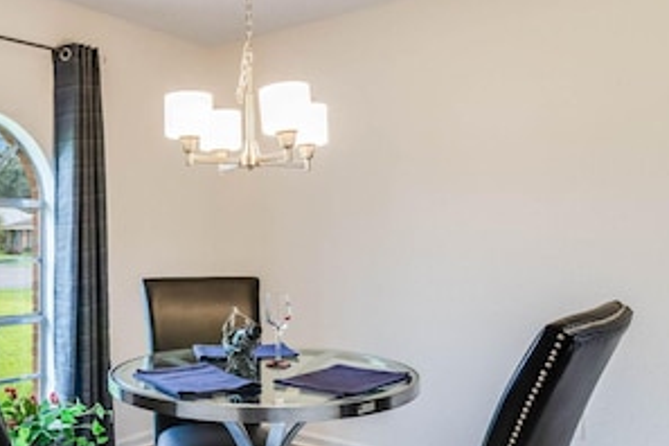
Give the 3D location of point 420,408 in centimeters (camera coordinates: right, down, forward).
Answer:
(42, 98, 365)

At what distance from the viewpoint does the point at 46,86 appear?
323 centimetres

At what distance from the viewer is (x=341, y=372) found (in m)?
2.16

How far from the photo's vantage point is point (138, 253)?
3.73 metres

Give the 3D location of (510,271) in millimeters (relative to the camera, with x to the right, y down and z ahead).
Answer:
(810, 238, 3473)

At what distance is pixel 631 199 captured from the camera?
3234 mm

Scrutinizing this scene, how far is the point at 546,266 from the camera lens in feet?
11.1

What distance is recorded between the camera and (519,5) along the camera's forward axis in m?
3.47

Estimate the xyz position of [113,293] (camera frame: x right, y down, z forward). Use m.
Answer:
(-1.23, 0.40, 3.57)

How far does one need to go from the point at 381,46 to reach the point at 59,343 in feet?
7.68

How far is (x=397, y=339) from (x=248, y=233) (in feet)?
3.75

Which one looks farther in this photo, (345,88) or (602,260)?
(345,88)

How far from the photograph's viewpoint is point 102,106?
11.4ft

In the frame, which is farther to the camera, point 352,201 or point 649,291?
point 352,201

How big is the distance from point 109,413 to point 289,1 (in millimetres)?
2375

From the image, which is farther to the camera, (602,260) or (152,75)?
(152,75)

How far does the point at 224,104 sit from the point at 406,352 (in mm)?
1917

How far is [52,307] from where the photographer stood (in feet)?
10.8

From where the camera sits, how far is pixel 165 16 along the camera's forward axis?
12.1 feet

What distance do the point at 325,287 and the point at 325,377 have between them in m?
1.87

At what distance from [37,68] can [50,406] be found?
1.67m
